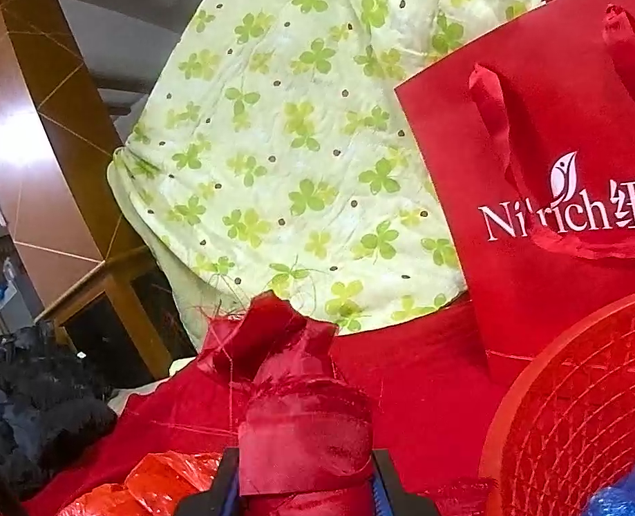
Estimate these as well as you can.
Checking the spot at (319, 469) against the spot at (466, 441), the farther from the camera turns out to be the spot at (466, 441).
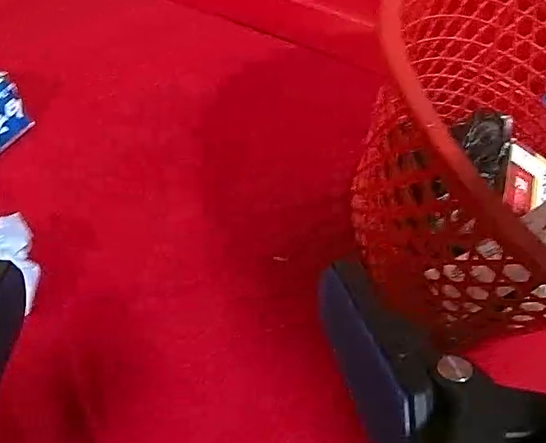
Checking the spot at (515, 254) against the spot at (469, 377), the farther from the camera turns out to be the spot at (515, 254).
